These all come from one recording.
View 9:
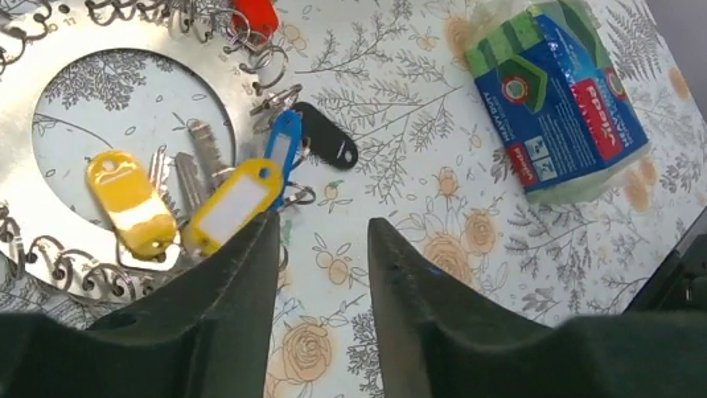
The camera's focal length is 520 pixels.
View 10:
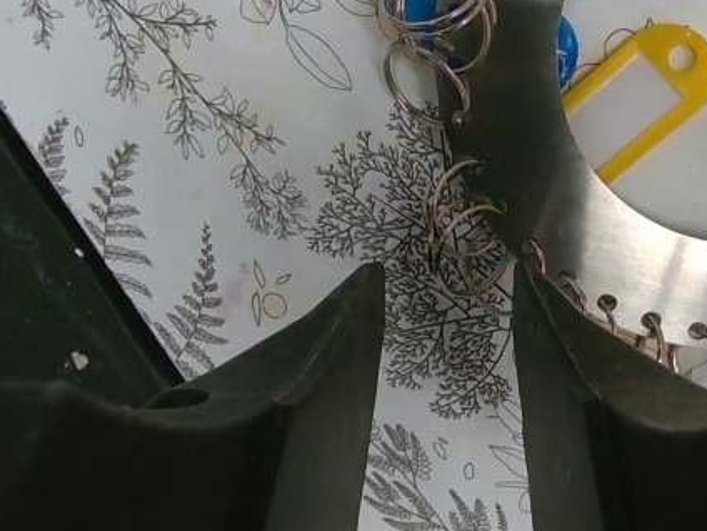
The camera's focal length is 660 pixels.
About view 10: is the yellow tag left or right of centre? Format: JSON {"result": "right"}
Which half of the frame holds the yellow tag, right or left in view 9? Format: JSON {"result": "left"}
